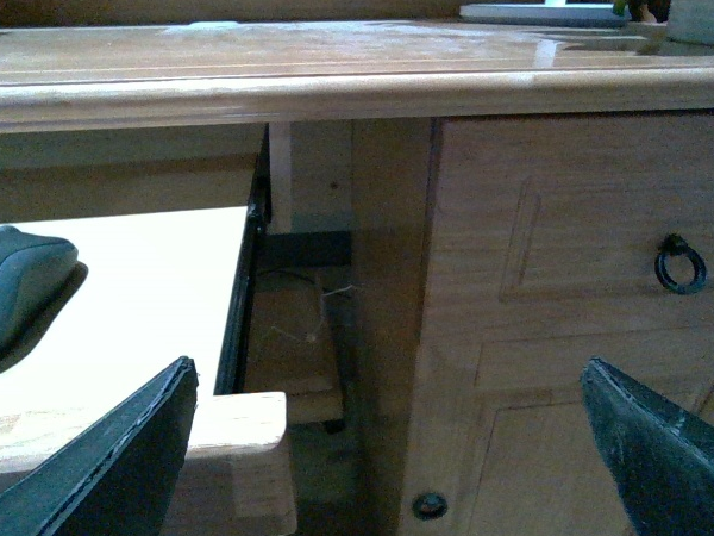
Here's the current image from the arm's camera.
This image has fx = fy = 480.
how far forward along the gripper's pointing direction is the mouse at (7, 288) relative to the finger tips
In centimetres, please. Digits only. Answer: 8.8
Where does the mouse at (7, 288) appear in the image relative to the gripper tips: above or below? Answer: Above
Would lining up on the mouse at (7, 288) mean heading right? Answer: Nope
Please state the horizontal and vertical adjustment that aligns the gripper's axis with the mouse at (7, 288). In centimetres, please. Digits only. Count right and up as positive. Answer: [-14.9, -3.4]
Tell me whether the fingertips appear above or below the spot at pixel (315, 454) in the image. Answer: Above
